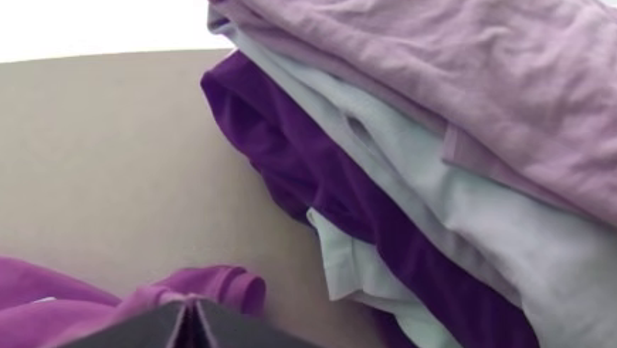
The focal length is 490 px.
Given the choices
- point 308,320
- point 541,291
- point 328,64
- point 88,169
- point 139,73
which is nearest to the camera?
point 541,291

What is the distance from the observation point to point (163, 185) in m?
0.353

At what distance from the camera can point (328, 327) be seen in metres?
0.316

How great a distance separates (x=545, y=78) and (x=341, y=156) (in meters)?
0.110

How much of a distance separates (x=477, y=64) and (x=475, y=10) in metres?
0.028

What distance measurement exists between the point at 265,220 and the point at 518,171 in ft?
0.651

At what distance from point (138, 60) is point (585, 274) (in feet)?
1.279

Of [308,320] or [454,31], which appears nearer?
[454,31]

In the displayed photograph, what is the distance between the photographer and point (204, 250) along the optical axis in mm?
331

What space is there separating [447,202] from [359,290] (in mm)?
104

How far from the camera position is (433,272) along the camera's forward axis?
0.790 ft

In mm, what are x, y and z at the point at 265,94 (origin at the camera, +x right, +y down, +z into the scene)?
(-24, -45, 275)

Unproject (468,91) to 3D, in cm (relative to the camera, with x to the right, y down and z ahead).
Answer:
(7.1, -3.5, 20.4)

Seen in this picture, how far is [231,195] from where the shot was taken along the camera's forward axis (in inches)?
14.06

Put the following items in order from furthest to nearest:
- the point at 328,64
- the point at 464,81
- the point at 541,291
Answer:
the point at 328,64 → the point at 464,81 → the point at 541,291

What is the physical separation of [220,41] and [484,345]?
1.131 feet

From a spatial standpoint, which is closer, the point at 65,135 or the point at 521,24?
the point at 521,24

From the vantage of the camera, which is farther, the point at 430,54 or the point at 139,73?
the point at 139,73

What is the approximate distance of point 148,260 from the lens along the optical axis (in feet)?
1.048

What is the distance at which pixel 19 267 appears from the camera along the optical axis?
25.9cm

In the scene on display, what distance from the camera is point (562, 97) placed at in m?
0.189

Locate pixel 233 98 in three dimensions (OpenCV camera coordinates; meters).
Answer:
(-0.044, -0.045, 0.287)

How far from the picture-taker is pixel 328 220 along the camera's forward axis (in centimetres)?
28.3
